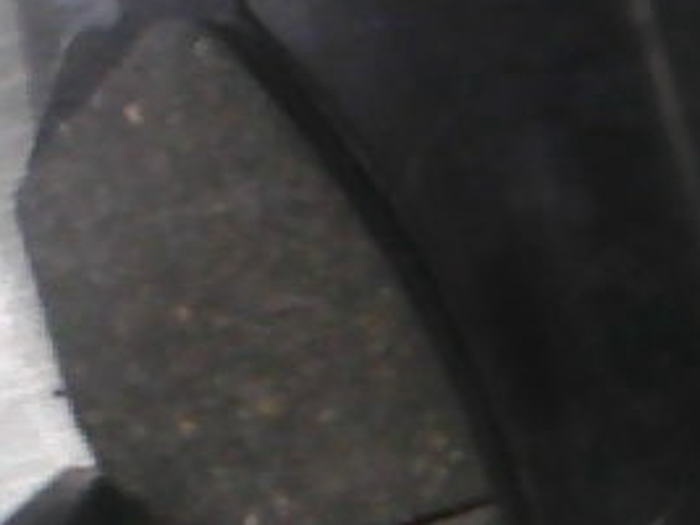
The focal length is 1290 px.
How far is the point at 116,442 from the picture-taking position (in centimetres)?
12.4

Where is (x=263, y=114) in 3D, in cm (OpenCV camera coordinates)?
(-0.8, -1.4, 12.0)

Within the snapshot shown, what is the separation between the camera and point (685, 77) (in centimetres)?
12.6

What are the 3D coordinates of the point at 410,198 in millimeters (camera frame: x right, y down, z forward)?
(6, -6, 128)

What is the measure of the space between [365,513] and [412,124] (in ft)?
0.12

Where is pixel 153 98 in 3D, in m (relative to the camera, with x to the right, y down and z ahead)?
(-0.018, -0.015, 0.122)

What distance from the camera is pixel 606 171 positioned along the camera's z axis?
0.411ft

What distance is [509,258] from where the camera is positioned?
128mm

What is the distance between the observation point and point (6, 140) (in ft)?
0.46

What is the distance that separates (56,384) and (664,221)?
0.07 meters

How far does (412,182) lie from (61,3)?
0.135 feet

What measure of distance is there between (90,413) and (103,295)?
11 mm

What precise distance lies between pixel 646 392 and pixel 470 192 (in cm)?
2.7

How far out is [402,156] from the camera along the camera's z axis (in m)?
0.13

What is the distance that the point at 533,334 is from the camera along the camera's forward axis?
5.05 inches

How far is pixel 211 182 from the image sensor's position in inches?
4.79

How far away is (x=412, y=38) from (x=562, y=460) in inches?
1.77

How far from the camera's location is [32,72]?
138 millimetres
